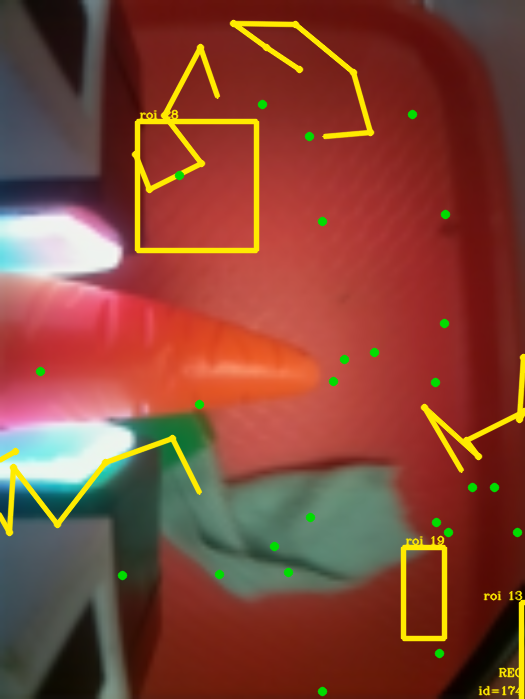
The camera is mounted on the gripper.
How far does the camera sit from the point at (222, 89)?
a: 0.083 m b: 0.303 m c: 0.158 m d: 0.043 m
c
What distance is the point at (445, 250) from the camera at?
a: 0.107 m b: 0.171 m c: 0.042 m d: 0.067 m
b
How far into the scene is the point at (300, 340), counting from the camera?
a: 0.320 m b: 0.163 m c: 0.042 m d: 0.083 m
b
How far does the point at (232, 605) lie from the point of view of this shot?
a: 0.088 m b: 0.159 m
b
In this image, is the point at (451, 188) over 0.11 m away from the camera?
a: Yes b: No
a
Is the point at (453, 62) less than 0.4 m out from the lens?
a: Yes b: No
a
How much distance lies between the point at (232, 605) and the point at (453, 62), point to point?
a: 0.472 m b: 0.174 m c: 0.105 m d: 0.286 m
d
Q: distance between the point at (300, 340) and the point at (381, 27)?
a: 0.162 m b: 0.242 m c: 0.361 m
a
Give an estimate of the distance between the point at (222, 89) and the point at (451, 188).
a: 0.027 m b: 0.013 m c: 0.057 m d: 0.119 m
d
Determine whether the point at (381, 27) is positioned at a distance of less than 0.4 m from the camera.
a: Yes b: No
a
